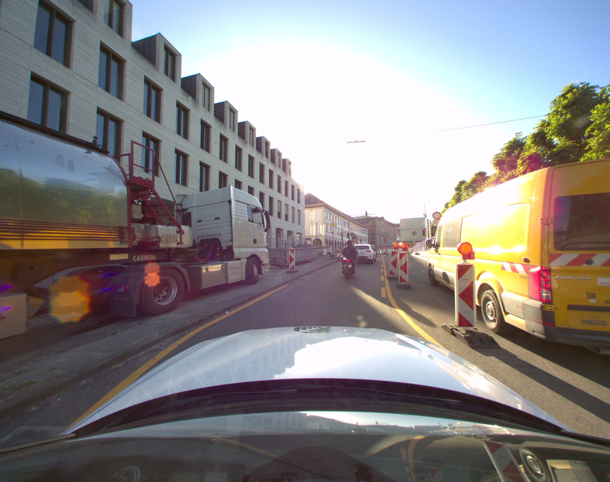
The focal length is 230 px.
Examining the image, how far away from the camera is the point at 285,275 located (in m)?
10.5

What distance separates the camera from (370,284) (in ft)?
27.2

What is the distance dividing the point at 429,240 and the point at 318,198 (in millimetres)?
57153

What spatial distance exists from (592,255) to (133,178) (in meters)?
7.22

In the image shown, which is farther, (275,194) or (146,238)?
(275,194)

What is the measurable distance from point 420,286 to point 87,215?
8622mm

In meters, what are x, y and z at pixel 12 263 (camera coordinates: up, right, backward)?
(-0.33, -4.24, -3.26)

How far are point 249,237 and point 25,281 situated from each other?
535 centimetres

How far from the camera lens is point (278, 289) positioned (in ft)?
25.0

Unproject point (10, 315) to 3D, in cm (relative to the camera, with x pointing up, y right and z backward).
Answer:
(-92, -367, -281)

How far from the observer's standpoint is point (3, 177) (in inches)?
116

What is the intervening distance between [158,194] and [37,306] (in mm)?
2807

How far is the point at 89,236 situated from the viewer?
3843mm

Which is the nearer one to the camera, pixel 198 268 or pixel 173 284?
pixel 173 284

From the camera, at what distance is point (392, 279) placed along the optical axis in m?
9.56

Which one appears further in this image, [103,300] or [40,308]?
[103,300]

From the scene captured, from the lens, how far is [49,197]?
3.30m

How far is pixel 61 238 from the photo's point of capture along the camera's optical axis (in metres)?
3.45

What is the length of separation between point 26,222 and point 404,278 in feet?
34.4

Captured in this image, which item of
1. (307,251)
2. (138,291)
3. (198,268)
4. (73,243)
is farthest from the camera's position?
(307,251)

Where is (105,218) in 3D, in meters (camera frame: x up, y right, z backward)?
(0.37, -3.62, -4.05)

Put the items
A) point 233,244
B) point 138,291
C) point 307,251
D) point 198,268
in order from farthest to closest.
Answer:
1. point 307,251
2. point 233,244
3. point 198,268
4. point 138,291

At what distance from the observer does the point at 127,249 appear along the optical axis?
4847mm
